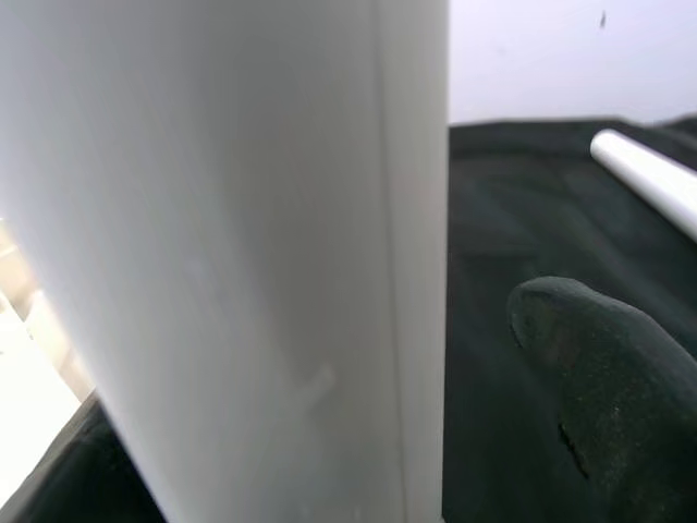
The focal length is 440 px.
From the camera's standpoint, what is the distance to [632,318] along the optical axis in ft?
0.225

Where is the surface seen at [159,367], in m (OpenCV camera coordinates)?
(-0.022, 0.013, 0.052)

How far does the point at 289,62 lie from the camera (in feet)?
0.129

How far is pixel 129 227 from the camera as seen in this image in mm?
43

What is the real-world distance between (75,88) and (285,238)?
2.3cm

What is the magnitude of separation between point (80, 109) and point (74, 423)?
0.048m

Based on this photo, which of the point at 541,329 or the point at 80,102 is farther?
the point at 541,329

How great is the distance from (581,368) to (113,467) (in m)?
0.073

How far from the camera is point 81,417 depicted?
63 millimetres

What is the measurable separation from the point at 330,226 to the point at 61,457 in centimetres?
5.1

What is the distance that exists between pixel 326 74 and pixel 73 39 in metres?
0.021

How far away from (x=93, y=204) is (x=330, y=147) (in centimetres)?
2.3

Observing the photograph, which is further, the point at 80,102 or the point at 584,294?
the point at 584,294

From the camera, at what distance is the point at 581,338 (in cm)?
7.3

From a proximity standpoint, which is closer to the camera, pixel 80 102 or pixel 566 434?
pixel 80 102

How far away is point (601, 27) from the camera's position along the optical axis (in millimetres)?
403

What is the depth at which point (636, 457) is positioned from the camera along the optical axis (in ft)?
0.200

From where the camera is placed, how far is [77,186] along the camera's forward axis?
0.041 metres

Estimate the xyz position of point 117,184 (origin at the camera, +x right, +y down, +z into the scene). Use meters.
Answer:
(-0.021, -0.007, 0.041)

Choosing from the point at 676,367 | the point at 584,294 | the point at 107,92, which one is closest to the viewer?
the point at 107,92

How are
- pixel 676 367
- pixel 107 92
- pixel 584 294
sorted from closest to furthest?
pixel 107 92, pixel 676 367, pixel 584 294

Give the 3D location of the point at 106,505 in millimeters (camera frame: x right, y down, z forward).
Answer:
(-34, 35, 62)

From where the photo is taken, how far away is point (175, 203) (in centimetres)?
4.2
